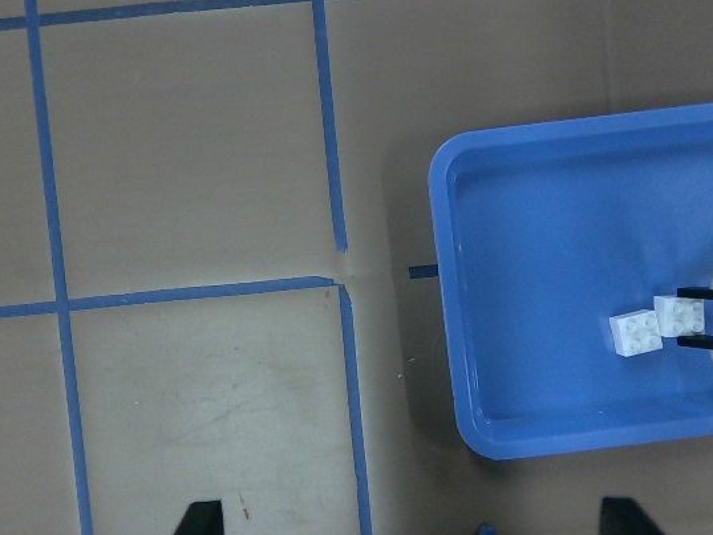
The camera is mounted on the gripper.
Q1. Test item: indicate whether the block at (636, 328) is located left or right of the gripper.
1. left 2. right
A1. 2. right

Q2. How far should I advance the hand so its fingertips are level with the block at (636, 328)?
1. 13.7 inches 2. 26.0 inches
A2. 1. 13.7 inches

